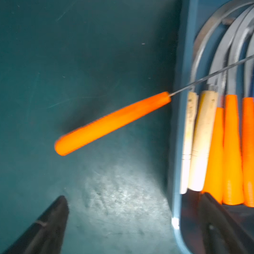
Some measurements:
the blue tub @ [177, 151] lateral displacement (millimetres):
right 49
the ninth sickle @ [112, 124] lateral displacement (millimetres):
left 16
Tool tip up/down in camera frame to the ninth sickle @ [112, 124]:
up
